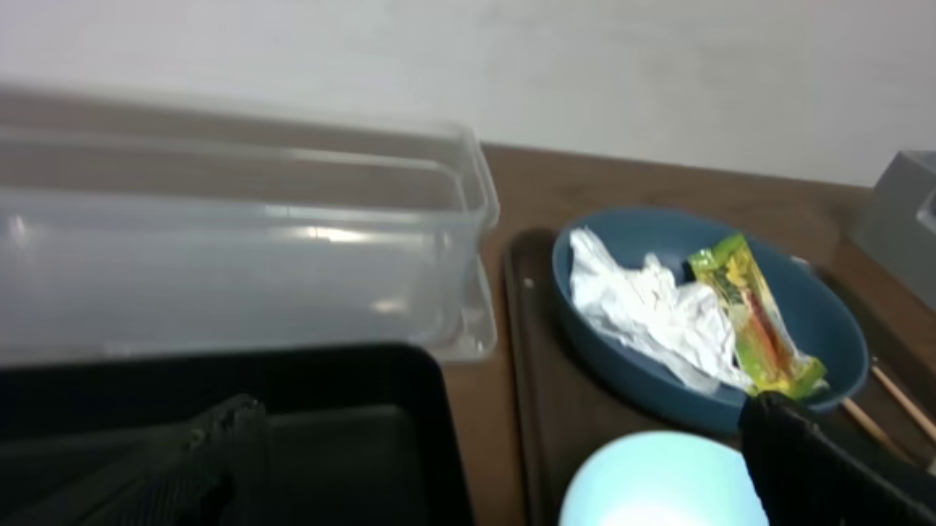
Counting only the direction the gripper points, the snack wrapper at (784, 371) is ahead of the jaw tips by 18.9 cm.
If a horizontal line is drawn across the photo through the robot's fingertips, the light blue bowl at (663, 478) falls below it.
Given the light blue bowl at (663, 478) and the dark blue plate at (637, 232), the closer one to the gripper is the light blue bowl.
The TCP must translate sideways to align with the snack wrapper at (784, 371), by 17.8 cm to the right.
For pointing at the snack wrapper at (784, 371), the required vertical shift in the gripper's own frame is down.
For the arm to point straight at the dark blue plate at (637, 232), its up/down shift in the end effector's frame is 11.0 cm down.
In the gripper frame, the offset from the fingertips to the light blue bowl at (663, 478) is 7.6 cm to the right, 13.9 cm down and 10.1 cm forward.
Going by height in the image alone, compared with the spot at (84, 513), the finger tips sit higher.
